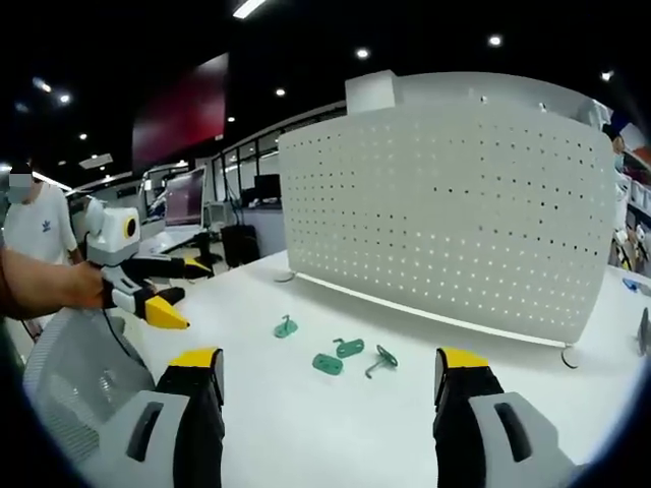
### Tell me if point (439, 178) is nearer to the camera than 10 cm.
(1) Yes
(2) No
2

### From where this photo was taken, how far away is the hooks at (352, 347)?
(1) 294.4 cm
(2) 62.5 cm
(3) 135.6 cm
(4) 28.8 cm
4

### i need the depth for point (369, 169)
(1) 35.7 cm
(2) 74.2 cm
1

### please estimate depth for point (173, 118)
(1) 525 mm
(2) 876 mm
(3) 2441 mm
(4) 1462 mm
1

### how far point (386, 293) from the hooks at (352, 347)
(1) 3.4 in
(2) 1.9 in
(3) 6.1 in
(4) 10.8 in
3

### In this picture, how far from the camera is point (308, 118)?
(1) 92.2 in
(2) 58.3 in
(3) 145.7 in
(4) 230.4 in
3

